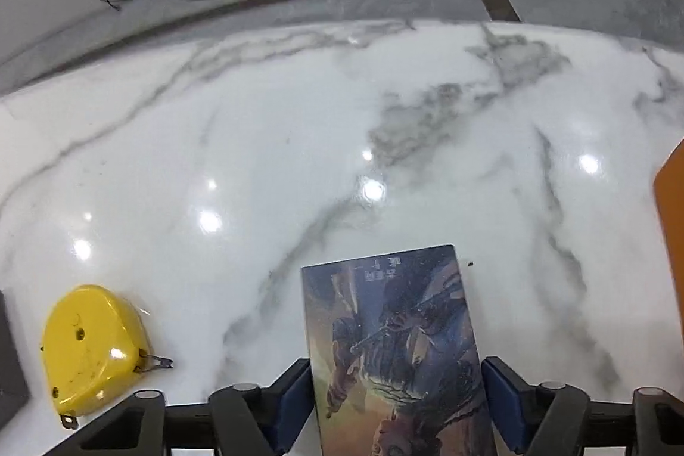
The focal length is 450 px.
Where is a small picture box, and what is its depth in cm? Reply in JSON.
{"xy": [400, 370], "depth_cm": 13.2}
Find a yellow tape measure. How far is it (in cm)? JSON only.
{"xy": [93, 346], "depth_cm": 14.1}
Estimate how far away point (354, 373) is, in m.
0.133
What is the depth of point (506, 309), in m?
0.161
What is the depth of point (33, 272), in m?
0.172
